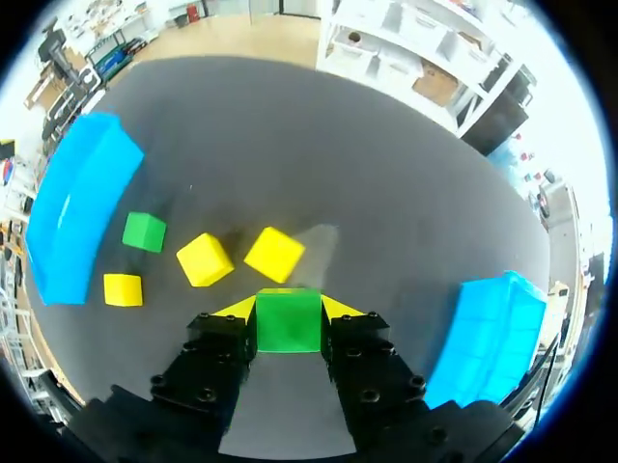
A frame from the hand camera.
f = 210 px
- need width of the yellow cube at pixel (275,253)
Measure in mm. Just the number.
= 32
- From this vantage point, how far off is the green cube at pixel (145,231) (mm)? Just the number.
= 143
